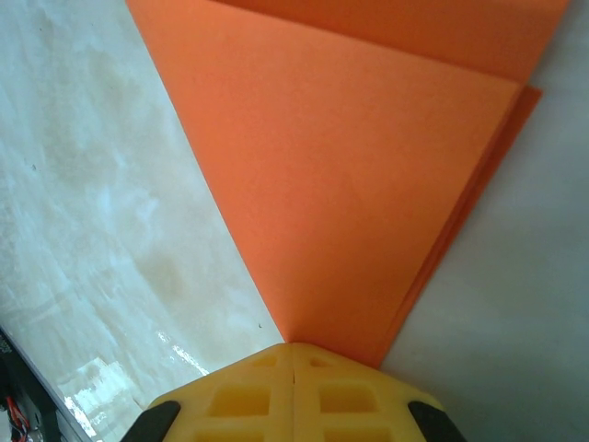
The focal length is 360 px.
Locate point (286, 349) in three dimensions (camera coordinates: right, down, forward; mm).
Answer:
(-2, 29, 85)

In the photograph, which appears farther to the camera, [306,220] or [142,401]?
[142,401]

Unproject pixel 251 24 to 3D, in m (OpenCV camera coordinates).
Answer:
(-0.009, -0.040, 0.073)

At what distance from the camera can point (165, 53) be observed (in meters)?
0.09

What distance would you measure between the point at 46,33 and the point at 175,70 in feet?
0.26

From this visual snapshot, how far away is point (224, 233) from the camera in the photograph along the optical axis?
3.84 inches

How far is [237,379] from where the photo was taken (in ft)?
0.23

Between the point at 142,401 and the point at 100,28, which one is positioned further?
the point at 142,401

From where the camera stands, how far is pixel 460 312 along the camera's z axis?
63 mm

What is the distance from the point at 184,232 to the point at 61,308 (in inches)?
5.61

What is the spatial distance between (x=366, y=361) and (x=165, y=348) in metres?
0.09

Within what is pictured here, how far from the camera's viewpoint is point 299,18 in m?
0.07

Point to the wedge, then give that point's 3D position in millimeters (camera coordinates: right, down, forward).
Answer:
[368, 166], at (13, -10, 65)

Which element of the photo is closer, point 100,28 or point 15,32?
point 100,28

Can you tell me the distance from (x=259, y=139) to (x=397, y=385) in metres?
0.06

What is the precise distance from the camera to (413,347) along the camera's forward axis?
7.0 centimetres

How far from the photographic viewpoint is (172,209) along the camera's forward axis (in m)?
0.11

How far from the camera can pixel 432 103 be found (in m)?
0.06
